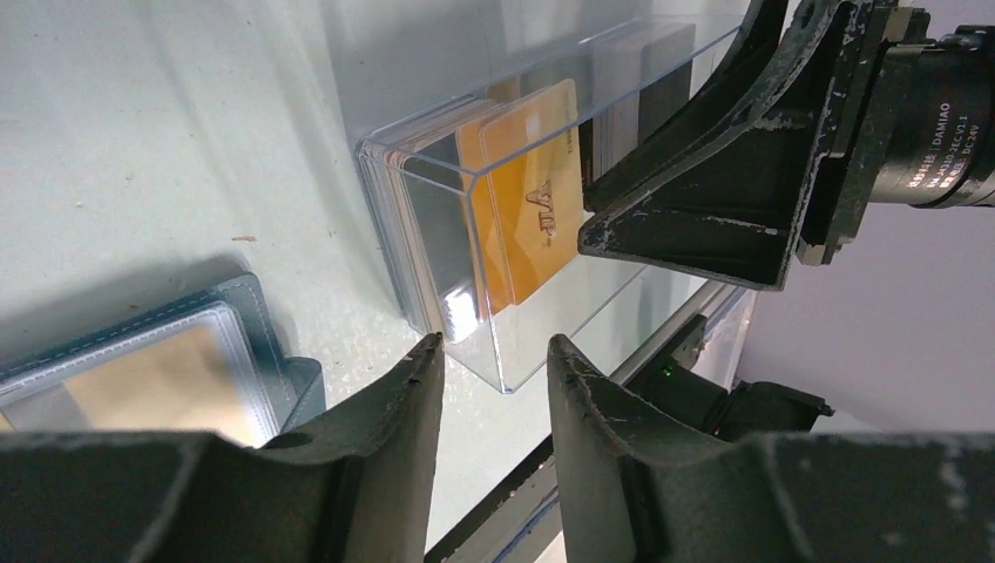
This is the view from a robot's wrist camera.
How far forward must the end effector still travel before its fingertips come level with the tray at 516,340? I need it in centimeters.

8.7cm.

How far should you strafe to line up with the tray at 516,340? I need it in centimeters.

Right by 1.1cm.

